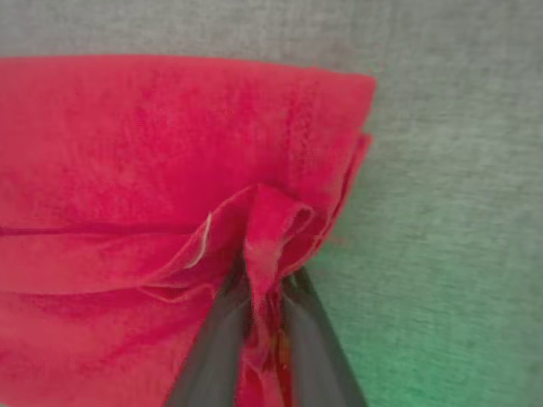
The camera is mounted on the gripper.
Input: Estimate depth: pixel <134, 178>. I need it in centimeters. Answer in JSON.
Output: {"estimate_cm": 9.6}
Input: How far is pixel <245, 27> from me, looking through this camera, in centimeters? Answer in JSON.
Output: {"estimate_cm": 8.7}
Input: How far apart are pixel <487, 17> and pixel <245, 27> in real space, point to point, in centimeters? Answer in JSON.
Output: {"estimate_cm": 6.7}
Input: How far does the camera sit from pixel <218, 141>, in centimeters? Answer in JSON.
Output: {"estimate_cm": 8.8}
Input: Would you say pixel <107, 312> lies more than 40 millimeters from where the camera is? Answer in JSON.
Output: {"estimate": true}
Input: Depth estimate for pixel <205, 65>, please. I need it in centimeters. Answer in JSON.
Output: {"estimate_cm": 8.3}
